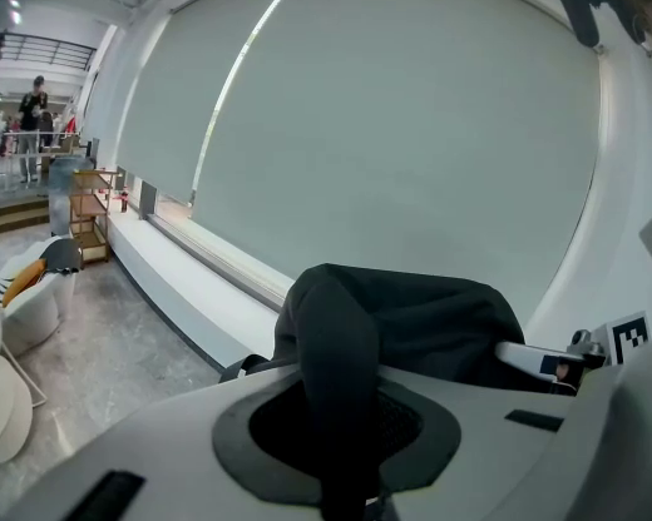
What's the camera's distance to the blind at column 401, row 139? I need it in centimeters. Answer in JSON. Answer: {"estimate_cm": 59.6}
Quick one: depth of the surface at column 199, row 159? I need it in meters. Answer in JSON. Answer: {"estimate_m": 0.887}
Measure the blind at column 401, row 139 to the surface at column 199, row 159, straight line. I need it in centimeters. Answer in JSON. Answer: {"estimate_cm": 102.9}
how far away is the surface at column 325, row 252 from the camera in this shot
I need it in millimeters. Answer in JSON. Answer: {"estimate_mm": 771}
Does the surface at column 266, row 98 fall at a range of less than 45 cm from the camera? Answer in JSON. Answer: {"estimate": false}
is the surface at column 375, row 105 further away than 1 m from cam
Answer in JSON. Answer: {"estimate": false}
